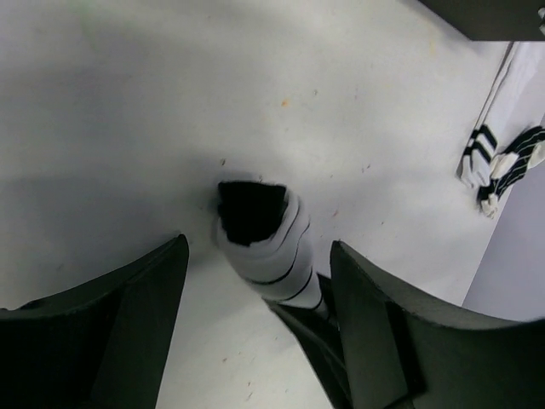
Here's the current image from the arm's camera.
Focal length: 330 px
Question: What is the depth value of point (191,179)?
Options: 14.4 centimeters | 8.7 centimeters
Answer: 14.4 centimeters

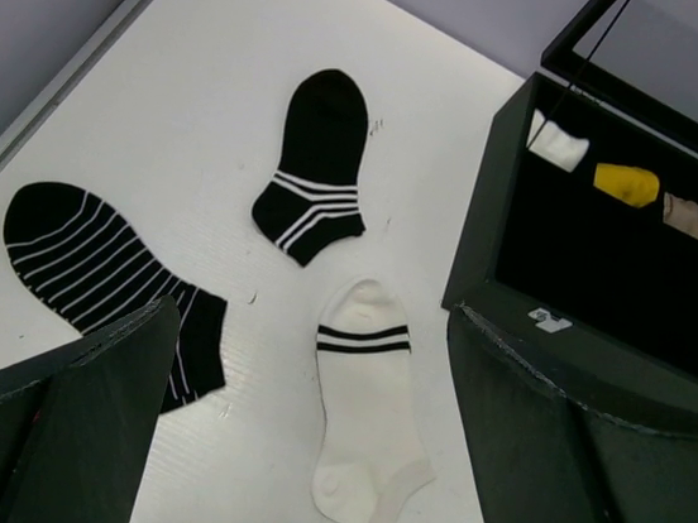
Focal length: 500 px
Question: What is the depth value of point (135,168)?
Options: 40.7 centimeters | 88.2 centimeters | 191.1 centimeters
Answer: 40.7 centimeters

